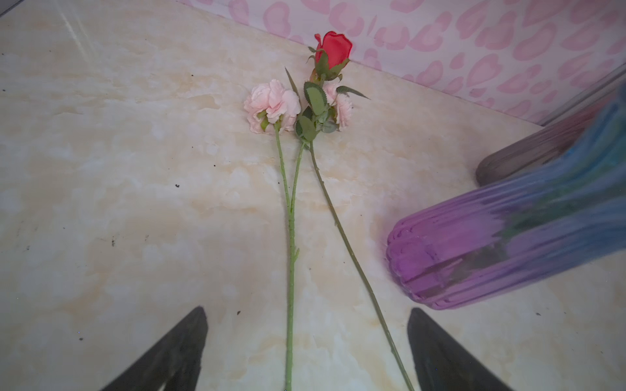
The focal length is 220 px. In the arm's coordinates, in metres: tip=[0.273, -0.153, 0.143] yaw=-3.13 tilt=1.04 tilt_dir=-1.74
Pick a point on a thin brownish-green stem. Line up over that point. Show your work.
Thin brownish-green stem: pixel (366, 282)
Where the gripper would land: (259, 330)
Gap right in the image: about 0.118 m
Gap up in the image: about 0.045 m
Image right, in the arm's axes = (cos(yaw), sin(yaw)) = (cos(-3.13), sin(-3.13)) = (-1.000, -0.012)
Image up, in the arm's axes = (-sin(yaw), cos(yaw)) = (0.012, -1.000)
Move = gap right * image right + gap up * image up = 0.118 * (-1.000, -0.012) + 0.045 * (0.012, -1.000) = (-0.117, -0.046) m
New position = tip + move = (0.273, -0.153) + (-0.117, -0.046) = (0.156, -0.199) m
Length of the move = sqrt((-0.117)^2 + (-0.046)^2) = 0.126 m
Lined up before moving (within 0.02 m)? 0.126 >= 0.02, so no
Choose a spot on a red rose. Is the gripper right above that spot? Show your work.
Red rose: pixel (337, 45)
Where the gripper would land: (259, 330)
Gap right in the image: about 0.067 m
Gap up in the image: about 0.327 m
Image right, in the arm's axes = (cos(yaw), sin(yaw)) = (cos(-3.13), sin(-3.13)) = (-1.000, -0.012)
Image up, in the arm's axes = (-sin(yaw), cos(yaw)) = (0.012, -1.000)
Move = gap right * image right + gap up * image up = 0.067 * (-1.000, -0.012) + 0.327 * (0.012, -1.000) = (-0.063, -0.328) m
New position = tip + move = (0.273, -0.153) + (-0.063, -0.328) = (0.210, -0.481) m
Length of the move = sqrt((-0.063)^2 + (-0.328)^2) = 0.334 m
Lined up (within 0.02 m)? 0.334 >= 0.02, so no
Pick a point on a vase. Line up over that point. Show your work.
Vase: pixel (531, 225)
Where the gripper would land: (259, 330)
Gap right in the image: about 0.166 m
Gap up in the image: about 0.056 m
Image right, in the arm's axes = (cos(yaw), sin(yaw)) = (cos(-3.13), sin(-3.13)) = (-1.000, -0.012)
Image up, in the arm's axes = (-sin(yaw), cos(yaw)) = (0.012, -1.000)
Move = gap right * image right + gap up * image up = 0.166 * (-1.000, -0.012) + 0.056 * (0.012, -1.000) = (-0.165, -0.058) m
New position = tip + move = (0.273, -0.153) + (-0.165, -0.058) = (0.108, -0.211) m
Length of the move = sqrt((-0.165)^2 + (-0.058)^2) = 0.175 m
Lined up before moving (within 0.02 m)? 0.175 >= 0.02, so no
